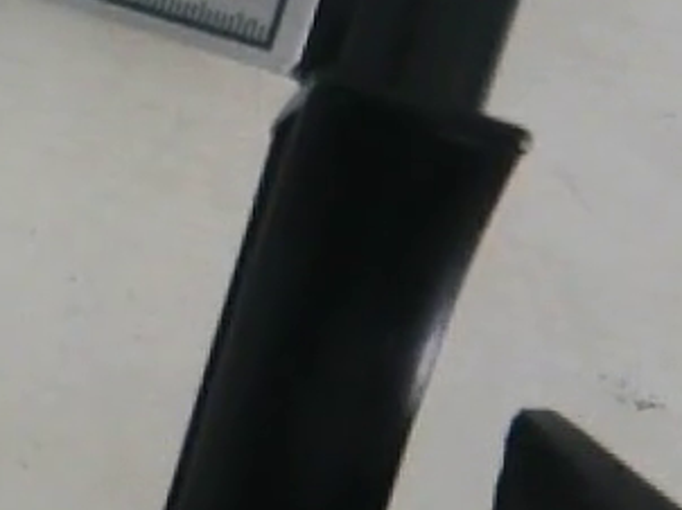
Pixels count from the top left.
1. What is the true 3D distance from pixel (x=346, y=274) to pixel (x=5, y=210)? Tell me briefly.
Just about 0.097 m.
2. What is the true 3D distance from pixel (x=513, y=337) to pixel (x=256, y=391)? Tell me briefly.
Just about 0.093 m.
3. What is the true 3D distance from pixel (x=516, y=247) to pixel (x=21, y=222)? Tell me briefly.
Just about 0.081 m.
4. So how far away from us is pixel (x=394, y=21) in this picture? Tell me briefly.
Somewhere near 0.107 m.
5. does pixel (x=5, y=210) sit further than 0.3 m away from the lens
no
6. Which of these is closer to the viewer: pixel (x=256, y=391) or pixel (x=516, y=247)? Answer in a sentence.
Pixel (x=256, y=391) is closest.
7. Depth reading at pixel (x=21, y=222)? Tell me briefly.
Roughly 0.181 m from the viewpoint.
